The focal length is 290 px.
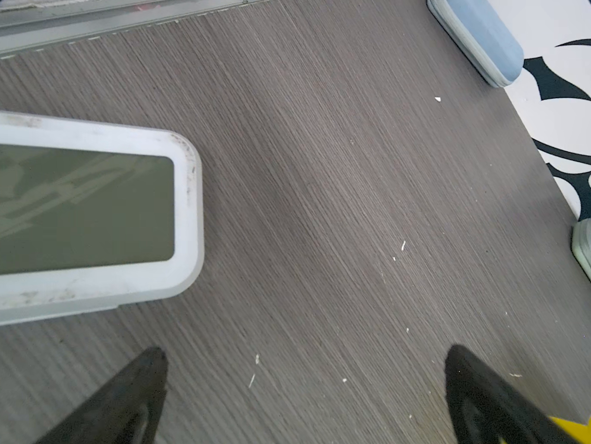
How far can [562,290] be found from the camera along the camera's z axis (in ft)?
1.336

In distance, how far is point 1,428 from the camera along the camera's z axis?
0.409ft

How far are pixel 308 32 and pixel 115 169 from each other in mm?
228

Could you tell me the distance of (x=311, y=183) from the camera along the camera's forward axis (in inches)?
9.17

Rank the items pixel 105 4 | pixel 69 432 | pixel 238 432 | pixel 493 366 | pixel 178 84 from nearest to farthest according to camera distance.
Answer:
pixel 69 432, pixel 238 432, pixel 178 84, pixel 105 4, pixel 493 366

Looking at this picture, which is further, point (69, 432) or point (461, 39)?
point (461, 39)

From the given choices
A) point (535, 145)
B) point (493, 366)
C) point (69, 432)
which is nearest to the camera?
point (69, 432)

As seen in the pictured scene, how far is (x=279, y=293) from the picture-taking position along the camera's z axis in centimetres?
19.9

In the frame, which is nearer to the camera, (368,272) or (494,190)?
(368,272)

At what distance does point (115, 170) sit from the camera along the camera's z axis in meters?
0.125

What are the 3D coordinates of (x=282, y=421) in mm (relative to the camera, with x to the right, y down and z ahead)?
(-8, 113, 183)

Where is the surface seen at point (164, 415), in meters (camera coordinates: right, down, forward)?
(-0.067, 0.092, 0.154)

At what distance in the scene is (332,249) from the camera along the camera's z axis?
0.229 m

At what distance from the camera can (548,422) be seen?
6.6 centimetres

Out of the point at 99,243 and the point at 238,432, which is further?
the point at 238,432

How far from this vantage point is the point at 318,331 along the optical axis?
20.8cm

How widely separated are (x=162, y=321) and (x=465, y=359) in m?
0.144

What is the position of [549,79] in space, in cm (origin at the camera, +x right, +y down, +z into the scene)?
(40.3, -21.2, 44.9)

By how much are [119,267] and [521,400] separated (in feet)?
0.445

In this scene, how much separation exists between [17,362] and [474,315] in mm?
348

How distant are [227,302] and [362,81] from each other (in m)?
0.241

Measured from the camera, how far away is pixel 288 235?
0.213 m

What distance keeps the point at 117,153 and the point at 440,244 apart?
288 mm
